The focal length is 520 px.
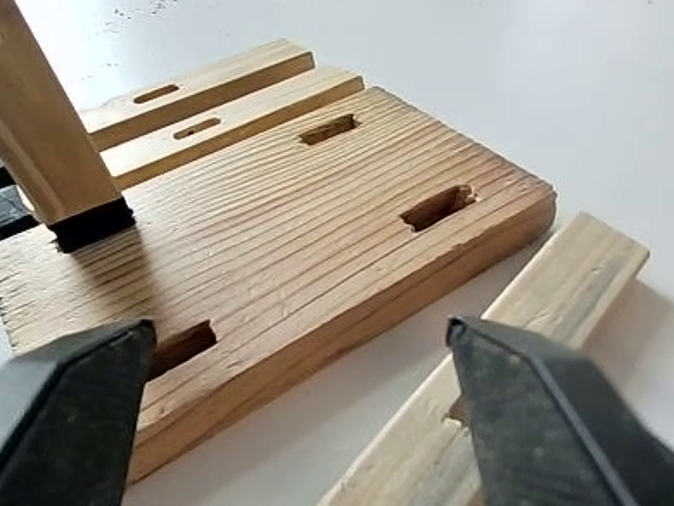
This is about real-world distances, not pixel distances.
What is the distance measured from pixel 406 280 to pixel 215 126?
152mm

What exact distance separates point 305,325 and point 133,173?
13.9 cm

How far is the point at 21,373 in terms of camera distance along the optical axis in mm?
68

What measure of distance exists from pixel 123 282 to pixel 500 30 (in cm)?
32.7

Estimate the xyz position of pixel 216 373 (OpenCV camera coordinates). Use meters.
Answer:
(-0.039, 0.039, 0.165)

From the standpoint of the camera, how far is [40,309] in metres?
0.192

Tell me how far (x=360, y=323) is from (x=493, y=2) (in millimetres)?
347

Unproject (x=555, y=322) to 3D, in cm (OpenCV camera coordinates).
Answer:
(7.4, 2.4, 17.8)

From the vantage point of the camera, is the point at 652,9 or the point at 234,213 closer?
the point at 234,213

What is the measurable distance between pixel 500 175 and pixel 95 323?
171mm

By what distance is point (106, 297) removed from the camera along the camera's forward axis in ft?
0.637

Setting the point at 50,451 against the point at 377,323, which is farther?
the point at 377,323

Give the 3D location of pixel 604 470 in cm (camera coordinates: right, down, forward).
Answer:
(2.9, 2.4, 5.6)

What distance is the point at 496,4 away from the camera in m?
0.430

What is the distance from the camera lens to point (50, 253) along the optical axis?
217 mm

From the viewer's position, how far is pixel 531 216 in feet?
0.724

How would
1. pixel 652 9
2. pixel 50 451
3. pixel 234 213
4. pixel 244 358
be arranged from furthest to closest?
pixel 652 9, pixel 234 213, pixel 244 358, pixel 50 451

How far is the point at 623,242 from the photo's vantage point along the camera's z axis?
0.203m

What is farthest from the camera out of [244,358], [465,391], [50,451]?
[244,358]

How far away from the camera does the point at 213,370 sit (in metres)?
0.166

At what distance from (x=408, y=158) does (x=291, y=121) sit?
7.0 cm

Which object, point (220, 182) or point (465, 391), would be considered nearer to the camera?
point (465, 391)

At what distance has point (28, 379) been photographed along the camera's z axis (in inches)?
2.66
